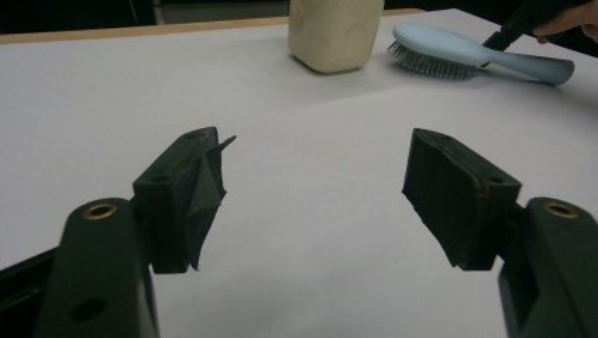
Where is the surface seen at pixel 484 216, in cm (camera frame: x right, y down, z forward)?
(4.7, 1.2, 7.7)

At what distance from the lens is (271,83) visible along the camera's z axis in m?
0.319

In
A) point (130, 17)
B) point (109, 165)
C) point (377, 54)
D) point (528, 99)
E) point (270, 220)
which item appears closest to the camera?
point (270, 220)

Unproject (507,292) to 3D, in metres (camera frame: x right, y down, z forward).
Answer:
(0.050, 0.030, 0.074)

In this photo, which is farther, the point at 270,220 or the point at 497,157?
the point at 497,157

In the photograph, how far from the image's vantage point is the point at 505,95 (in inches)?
14.25

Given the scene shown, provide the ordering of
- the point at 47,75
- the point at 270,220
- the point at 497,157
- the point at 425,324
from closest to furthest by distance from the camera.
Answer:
the point at 425,324
the point at 270,220
the point at 497,157
the point at 47,75

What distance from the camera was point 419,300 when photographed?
0.155 m

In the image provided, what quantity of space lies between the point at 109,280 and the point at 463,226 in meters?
0.084

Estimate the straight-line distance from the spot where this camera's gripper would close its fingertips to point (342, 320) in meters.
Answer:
0.085

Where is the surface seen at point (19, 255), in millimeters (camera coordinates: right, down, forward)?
(-139, 43, 150)

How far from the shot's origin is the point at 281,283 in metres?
0.154

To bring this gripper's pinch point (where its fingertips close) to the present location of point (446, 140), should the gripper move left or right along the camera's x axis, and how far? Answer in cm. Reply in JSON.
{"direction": "right", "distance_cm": 4.3}

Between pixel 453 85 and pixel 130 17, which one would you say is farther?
pixel 130 17

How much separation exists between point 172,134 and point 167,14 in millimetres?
1482

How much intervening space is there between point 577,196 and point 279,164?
0.227m

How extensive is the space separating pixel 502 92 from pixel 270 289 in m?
0.370

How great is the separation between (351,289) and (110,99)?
0.253m

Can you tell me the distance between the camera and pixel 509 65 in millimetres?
376

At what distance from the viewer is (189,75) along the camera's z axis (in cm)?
31.7

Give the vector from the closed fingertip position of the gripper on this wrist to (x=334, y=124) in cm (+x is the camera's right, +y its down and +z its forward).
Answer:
(2.7, -3.5, 16.4)

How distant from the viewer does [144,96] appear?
0.907 ft

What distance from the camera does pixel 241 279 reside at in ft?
0.505

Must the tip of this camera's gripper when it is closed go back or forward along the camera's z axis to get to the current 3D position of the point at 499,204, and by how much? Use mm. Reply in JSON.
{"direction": "back", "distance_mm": 31}

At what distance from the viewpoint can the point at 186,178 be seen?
0.272ft

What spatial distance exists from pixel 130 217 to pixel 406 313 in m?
0.135

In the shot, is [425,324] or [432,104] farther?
[432,104]
